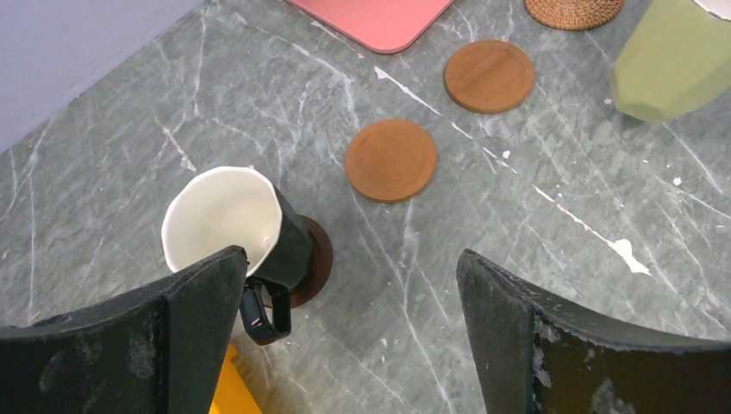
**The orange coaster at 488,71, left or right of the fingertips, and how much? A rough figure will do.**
13 centimeters right.

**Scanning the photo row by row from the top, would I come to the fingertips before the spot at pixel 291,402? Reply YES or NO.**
YES.

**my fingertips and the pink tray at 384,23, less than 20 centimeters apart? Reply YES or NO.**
NO.

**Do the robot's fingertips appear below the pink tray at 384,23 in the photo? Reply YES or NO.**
YES.

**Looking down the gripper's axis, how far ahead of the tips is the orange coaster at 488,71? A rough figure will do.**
27 centimeters.

